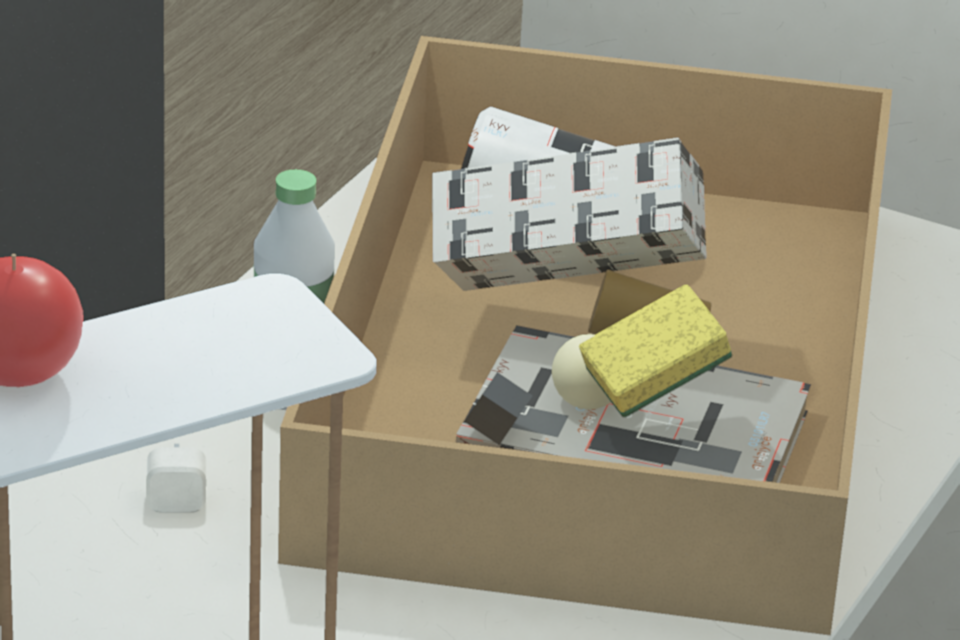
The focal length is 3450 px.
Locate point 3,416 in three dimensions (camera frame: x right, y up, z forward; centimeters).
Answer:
(-28.8, -5.8, 208.1)

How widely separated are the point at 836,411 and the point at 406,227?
422 mm

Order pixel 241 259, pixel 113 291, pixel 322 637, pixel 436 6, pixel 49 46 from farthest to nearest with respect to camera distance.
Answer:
1. pixel 436 6
2. pixel 241 259
3. pixel 113 291
4. pixel 49 46
5. pixel 322 637

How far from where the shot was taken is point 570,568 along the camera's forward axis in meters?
2.451

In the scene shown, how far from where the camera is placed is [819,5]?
120.73 inches

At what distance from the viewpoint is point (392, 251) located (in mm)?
2853

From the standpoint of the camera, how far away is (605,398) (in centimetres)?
259.9

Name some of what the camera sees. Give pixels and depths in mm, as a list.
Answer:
- plug (176, 480): 2516 mm
- sponge (655, 351): 2544 mm

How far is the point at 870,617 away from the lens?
132.45 inches

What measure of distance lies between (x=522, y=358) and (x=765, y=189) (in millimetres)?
368

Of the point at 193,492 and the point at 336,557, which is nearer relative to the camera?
the point at 336,557

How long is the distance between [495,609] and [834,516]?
0.830 feet

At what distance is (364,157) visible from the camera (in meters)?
4.743

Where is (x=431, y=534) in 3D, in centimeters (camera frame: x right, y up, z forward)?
(-3.5, -15.3, 245.3)

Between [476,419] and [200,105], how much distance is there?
233.5 cm

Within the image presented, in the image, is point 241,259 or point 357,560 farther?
point 241,259

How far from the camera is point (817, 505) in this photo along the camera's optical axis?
239.0cm

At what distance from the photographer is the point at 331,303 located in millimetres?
2563
